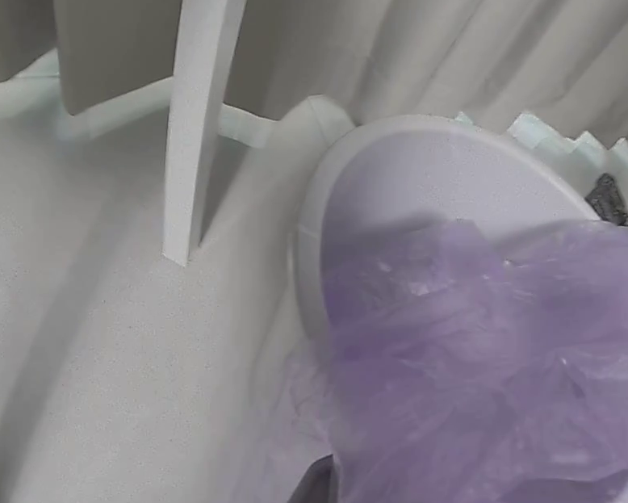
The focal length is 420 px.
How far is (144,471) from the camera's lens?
11.69 inches

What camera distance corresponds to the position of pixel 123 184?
440 millimetres

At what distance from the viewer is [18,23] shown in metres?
0.33

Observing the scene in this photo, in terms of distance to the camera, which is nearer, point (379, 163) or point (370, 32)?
point (379, 163)

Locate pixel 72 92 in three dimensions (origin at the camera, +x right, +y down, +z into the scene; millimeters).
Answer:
(-278, -179, 424)

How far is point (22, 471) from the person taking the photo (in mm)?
263

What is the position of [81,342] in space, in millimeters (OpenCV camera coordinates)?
(-202, 79, 335)

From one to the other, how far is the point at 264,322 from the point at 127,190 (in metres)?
0.21

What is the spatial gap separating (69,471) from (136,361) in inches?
4.20

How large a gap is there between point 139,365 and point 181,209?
139 millimetres

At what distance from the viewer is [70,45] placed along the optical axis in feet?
1.24

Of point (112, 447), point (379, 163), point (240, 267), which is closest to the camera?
point (379, 163)

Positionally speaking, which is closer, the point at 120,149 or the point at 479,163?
the point at 479,163

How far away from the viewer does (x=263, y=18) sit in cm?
40.4

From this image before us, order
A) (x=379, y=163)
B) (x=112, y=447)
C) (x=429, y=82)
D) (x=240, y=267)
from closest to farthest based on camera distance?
(x=379, y=163) → (x=112, y=447) → (x=240, y=267) → (x=429, y=82)

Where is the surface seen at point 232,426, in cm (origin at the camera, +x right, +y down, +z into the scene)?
(-7.0, 14.9, 34.0)

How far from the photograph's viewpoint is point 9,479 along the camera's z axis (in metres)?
0.26

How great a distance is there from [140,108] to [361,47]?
293 millimetres

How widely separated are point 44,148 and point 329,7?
1.201 feet

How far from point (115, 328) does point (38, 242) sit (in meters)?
0.12

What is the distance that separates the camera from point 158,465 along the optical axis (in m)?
0.30

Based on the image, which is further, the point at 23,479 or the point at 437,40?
the point at 437,40

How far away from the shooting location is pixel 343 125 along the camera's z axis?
56.5cm
